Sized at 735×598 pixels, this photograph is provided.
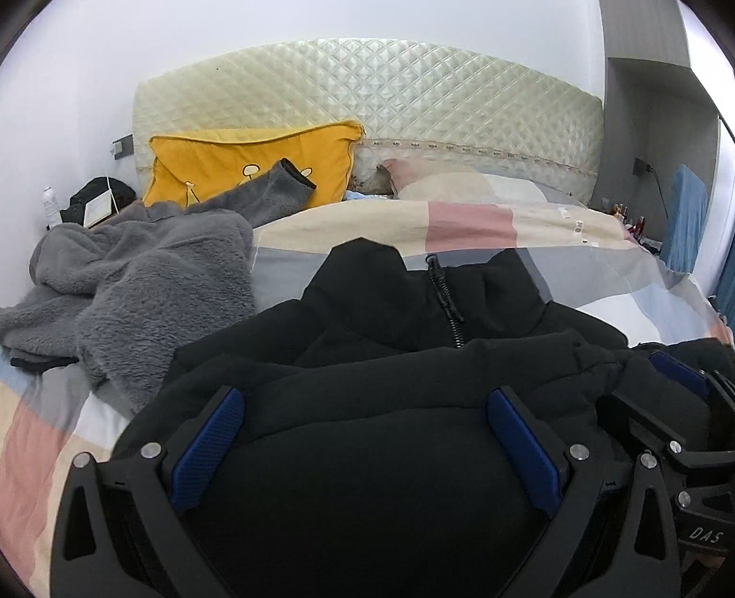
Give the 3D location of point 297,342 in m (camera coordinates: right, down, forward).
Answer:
(-0.048, 0.030, 0.197)

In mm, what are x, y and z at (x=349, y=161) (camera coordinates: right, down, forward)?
(-45, -346, 682)

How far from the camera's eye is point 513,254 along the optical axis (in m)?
0.296

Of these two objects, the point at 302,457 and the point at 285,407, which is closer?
the point at 302,457

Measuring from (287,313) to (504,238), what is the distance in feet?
1.347

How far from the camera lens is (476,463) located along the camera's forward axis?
86 millimetres

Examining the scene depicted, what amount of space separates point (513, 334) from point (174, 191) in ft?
2.647

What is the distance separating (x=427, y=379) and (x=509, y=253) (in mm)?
241

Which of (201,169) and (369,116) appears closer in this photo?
(201,169)

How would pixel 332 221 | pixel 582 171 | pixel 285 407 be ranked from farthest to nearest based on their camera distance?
pixel 582 171 → pixel 332 221 → pixel 285 407

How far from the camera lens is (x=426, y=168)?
705 millimetres

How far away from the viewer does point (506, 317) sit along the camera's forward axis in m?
0.228

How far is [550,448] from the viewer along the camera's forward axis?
0.068 meters

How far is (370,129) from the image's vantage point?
0.750 m

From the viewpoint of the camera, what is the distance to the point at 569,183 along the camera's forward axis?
840 millimetres

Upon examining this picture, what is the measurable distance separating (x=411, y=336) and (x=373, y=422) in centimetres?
11.2

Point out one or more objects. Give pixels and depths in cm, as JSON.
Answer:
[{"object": "pink pillow", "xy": [415, 175], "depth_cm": 69.2}, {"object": "checked duvet", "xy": [467, 222], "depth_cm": 46.4}, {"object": "quilted cream headboard", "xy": [368, 92], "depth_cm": 69.5}, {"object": "grey fleece garment", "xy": [144, 283], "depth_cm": 21.7}, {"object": "black jacket", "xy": [378, 373], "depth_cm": 12.0}, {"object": "yellow pillow", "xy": [226, 159], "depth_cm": 64.0}]

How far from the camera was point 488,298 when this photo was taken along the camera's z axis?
9.54 inches
